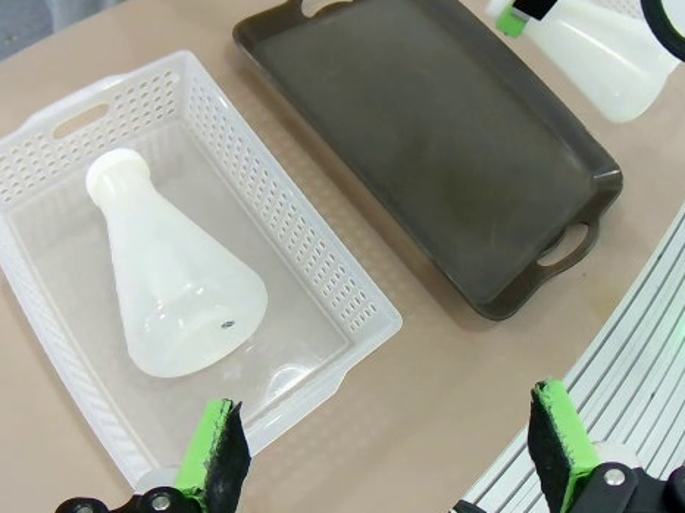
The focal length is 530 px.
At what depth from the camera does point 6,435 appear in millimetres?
334

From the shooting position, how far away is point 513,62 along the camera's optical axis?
0.582 meters

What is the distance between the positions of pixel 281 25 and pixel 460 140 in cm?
22.8

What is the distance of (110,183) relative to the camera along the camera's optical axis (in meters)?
0.377

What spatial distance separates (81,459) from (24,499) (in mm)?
59

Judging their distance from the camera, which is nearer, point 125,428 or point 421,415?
point 125,428

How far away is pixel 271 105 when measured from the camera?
0.501m

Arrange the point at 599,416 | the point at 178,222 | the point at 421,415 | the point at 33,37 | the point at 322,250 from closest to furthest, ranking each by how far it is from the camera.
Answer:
the point at 178,222
the point at 322,250
the point at 421,415
the point at 599,416
the point at 33,37

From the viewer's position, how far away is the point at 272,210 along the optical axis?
424mm

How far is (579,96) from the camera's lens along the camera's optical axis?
2.073 ft

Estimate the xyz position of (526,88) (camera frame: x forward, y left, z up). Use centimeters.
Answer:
(58.5, -21.7, 19.9)

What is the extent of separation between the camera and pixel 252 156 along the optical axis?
0.403 metres

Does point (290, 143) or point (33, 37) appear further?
point (33, 37)

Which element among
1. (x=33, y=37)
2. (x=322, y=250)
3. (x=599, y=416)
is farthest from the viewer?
(x=33, y=37)

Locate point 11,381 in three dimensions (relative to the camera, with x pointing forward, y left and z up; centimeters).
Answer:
(35.0, 25.8, -9.6)

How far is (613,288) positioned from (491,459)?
24.1 cm

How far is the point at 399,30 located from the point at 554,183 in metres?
0.252

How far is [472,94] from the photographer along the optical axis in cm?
57.2

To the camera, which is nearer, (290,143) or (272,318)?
(272,318)

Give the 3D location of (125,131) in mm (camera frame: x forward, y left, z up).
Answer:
(431, 190, 108)

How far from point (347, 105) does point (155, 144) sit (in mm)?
194

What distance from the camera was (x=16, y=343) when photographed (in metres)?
0.362

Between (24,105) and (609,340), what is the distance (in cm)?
74.8
